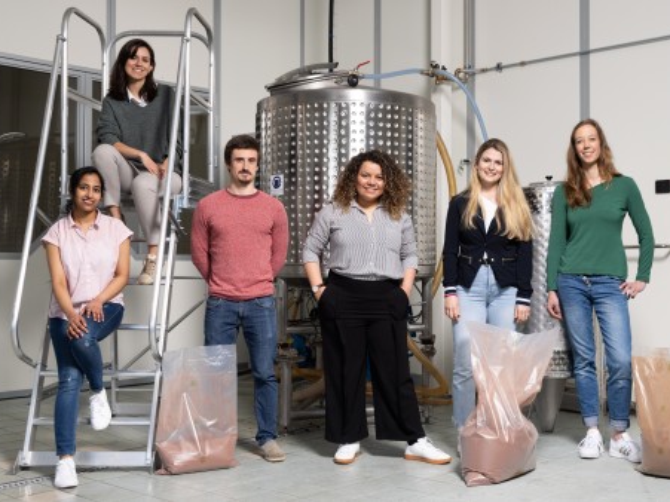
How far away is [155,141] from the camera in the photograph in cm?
387

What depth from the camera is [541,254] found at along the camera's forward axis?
4038 millimetres

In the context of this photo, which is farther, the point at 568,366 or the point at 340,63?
the point at 340,63

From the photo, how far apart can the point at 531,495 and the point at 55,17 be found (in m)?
4.10

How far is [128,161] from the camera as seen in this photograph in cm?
379

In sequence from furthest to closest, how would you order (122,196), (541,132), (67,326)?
(541,132)
(122,196)
(67,326)

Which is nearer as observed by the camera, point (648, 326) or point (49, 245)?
point (49, 245)

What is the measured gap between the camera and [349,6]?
6.31m

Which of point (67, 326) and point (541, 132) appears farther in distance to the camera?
point (541, 132)

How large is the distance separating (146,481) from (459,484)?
118 cm

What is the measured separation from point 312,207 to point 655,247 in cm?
188

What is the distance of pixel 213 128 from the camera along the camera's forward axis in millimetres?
4076

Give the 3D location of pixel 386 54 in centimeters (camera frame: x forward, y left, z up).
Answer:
(600, -37, 141)

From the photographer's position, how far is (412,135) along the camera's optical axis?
4.13m

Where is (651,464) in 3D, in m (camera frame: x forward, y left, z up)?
(3.13, -1.19, -0.81)

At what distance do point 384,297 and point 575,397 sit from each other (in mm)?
1749

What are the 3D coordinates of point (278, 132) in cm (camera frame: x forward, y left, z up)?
(414, 28, 58)

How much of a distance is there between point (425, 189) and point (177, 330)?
8.04 ft

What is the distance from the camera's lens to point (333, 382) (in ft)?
11.4

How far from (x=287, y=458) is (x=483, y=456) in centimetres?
91

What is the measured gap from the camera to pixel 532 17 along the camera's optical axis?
16.6 feet

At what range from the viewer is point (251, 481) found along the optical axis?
3187 mm

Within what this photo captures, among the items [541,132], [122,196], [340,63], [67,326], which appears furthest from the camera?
[340,63]
